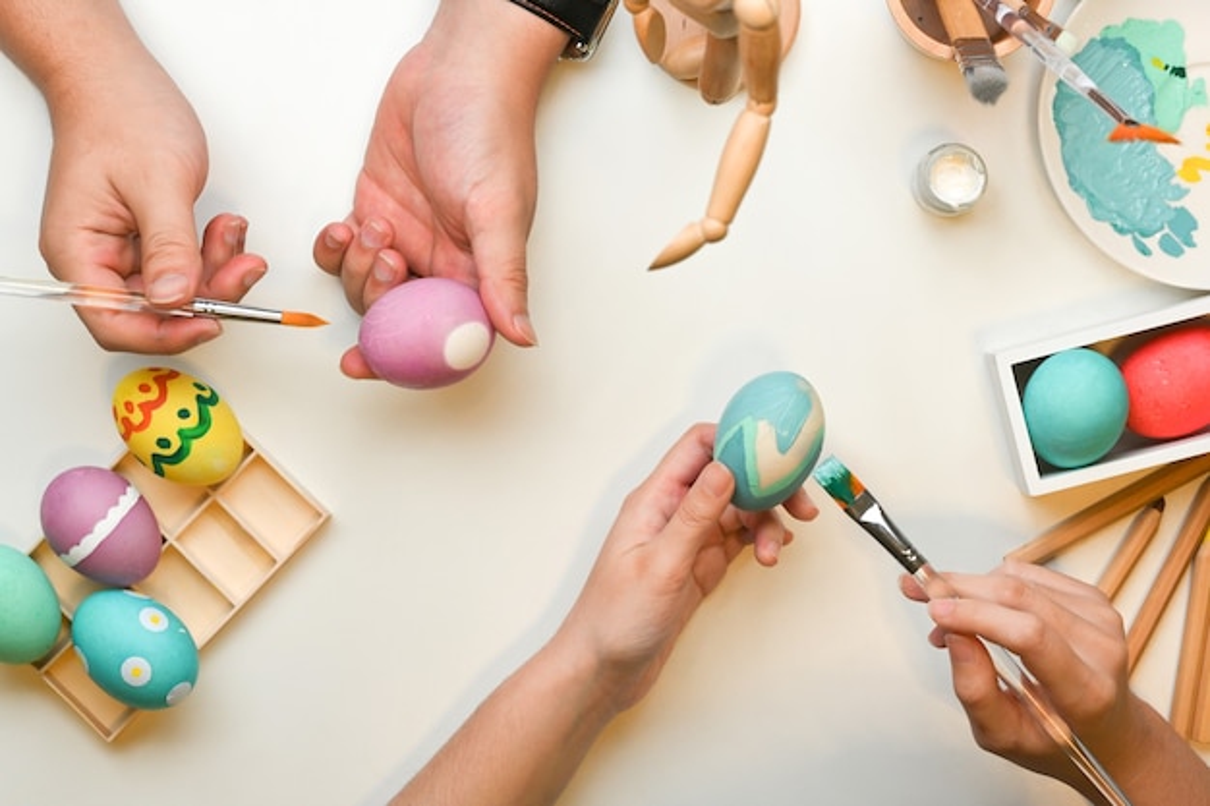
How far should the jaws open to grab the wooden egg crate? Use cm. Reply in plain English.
About 8.1 cm, judging by the image.
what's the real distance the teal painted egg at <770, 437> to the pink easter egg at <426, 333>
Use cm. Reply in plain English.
Somewhere around 14.3 cm.
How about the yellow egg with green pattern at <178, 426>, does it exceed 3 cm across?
yes
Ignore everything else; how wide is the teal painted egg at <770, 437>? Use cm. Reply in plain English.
I'd estimate 4.0 cm.
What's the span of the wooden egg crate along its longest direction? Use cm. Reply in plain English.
13.5 cm or so.
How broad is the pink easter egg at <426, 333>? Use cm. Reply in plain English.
Around 4.4 cm, I'd say.
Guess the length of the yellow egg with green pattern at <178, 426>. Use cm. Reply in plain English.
That's around 6.0 cm.
